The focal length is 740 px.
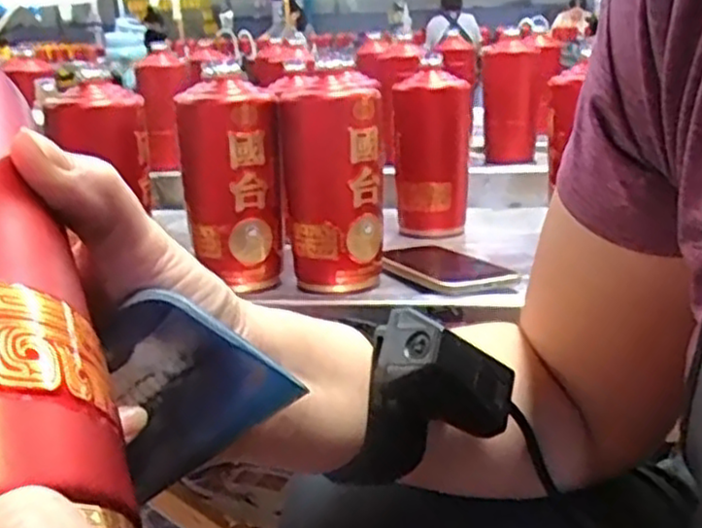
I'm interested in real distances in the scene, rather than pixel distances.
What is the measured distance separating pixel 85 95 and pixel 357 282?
28.3 cm

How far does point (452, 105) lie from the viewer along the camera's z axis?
802 mm

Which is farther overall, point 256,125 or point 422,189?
point 422,189

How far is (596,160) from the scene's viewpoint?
306mm

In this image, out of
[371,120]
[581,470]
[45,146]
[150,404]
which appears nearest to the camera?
[45,146]

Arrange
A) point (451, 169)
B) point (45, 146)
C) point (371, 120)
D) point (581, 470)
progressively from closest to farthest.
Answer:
point (45, 146) < point (581, 470) < point (371, 120) < point (451, 169)

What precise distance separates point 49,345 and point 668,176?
0.222 meters

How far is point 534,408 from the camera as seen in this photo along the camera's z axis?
0.364m

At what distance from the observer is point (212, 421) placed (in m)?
0.246

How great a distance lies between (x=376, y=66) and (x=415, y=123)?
13.36 inches

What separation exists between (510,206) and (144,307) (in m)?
0.816

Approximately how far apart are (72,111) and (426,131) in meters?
0.368

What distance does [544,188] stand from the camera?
3.304 ft

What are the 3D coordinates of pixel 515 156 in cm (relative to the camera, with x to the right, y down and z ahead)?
(24.5, -16.1, 110.3)

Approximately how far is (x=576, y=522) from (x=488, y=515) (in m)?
0.048

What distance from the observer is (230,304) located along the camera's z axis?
0.263 metres

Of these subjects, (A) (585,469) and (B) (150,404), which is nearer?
(B) (150,404)

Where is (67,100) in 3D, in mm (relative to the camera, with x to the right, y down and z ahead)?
(-240, -138, 626)

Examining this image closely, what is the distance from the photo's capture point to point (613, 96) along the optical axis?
288 mm

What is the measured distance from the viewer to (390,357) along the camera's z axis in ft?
0.919

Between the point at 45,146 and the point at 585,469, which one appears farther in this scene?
the point at 585,469

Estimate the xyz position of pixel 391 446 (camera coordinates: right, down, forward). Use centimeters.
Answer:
(1.7, 7.7, 31.1)

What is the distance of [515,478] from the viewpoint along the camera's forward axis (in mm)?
369
